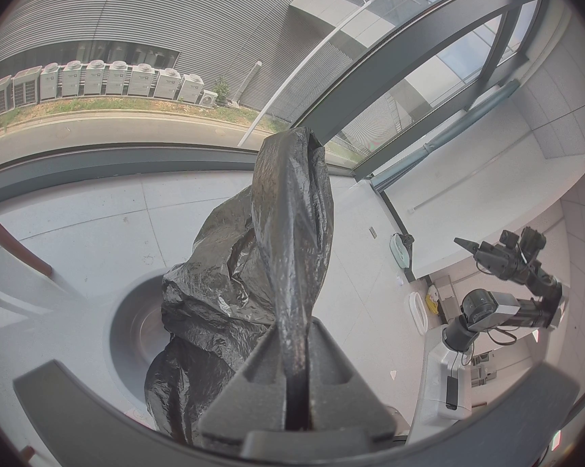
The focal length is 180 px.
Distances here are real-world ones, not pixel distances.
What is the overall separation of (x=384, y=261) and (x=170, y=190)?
1.703m

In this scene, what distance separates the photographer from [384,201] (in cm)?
280.0

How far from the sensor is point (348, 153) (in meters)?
1.566

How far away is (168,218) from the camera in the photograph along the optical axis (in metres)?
0.473

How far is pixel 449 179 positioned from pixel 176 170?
3.152m

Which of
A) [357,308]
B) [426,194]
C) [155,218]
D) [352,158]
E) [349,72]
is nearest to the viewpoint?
[155,218]

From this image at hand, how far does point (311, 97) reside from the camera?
65.9 centimetres

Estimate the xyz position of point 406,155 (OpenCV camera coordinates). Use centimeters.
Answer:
(168.2, -114.7, 218.7)

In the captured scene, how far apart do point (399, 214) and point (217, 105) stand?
119.00 inches

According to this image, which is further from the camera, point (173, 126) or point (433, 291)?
point (433, 291)

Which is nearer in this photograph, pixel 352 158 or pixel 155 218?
pixel 155 218

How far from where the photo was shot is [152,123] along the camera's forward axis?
1.332ft

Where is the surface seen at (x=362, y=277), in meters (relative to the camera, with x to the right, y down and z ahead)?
(0.466, 0.295, 1.118)

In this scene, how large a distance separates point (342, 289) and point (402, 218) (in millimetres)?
2429

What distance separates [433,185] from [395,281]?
1.794 m

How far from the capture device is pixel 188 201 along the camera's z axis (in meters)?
0.542

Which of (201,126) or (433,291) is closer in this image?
(201,126)

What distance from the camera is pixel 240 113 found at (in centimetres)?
58.3

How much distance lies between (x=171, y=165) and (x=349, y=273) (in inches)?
40.69

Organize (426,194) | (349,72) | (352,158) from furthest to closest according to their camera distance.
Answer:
(426,194), (352,158), (349,72)

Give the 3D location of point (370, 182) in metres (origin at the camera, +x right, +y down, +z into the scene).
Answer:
(1.253, -0.806, 2.625)

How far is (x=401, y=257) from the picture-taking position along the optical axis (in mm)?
1826

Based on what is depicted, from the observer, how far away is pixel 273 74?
471 mm
